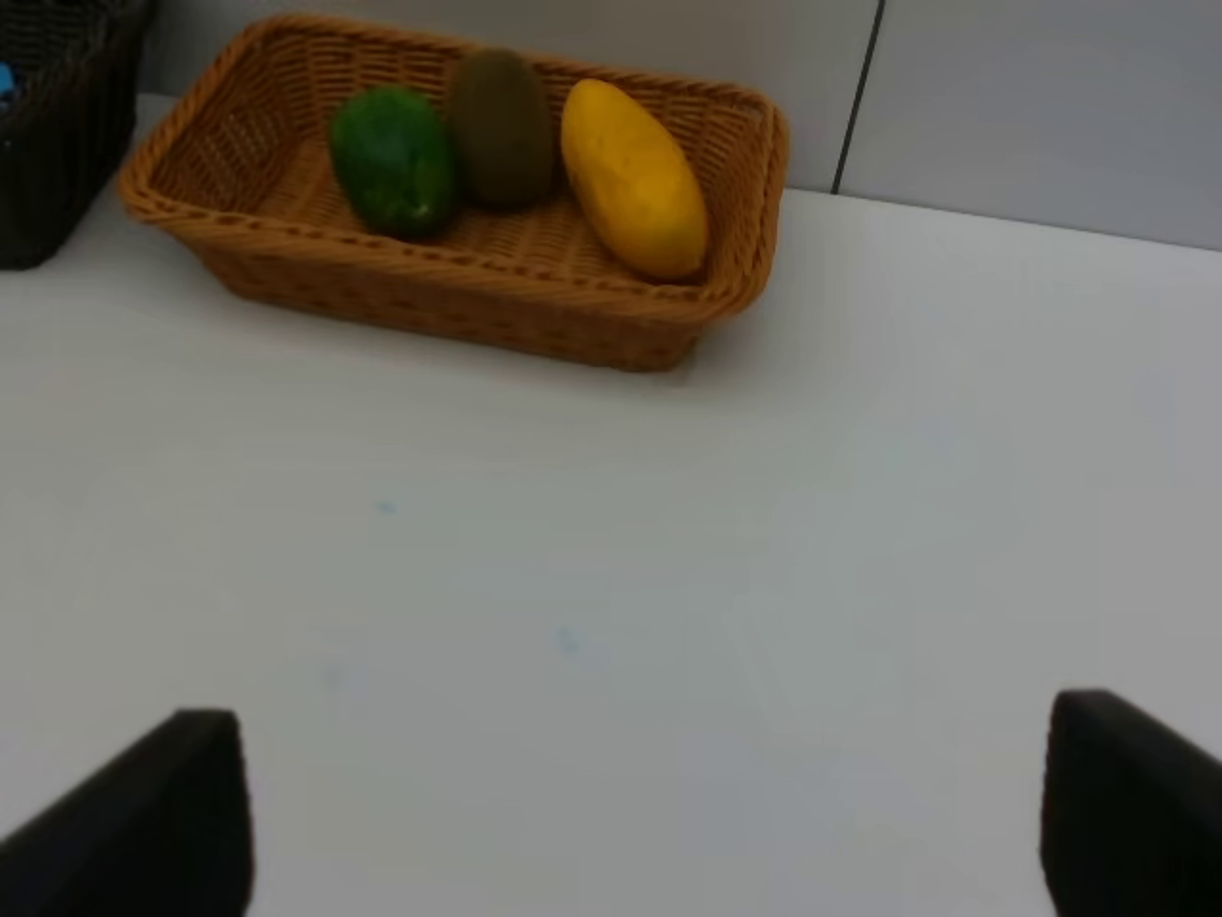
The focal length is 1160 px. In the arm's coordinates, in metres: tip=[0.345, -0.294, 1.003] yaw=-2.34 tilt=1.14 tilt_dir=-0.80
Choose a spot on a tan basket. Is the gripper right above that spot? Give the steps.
Tan basket: pixel (478, 316)
Where the gripper would land: below the picture
Error right in the picture ≈ -0.037 m
Error up in the picture ≈ 0.359 m
Picture right, in the arm's axes = (cos(yaw), sin(yaw)) = (cos(-2.34), sin(-2.34)) = (-0.696, -0.718)
Picture up, in the arm's axes = (-sin(yaw), cos(yaw)) = (0.718, -0.696)
Move = error right · picture right + error up · picture up = -0.037 · (-0.696, -0.718) + 0.359 · (0.718, -0.696) = (0.284, -0.223) m
Target = tip + move = (0.345, -0.294) + (0.284, -0.223) = (0.629, -0.517) m
Length of the move = √(0.284² + (-0.223)²) = 0.361 m
Lined up (within 0.02 m)? 0.361 ≥ 0.02, so no
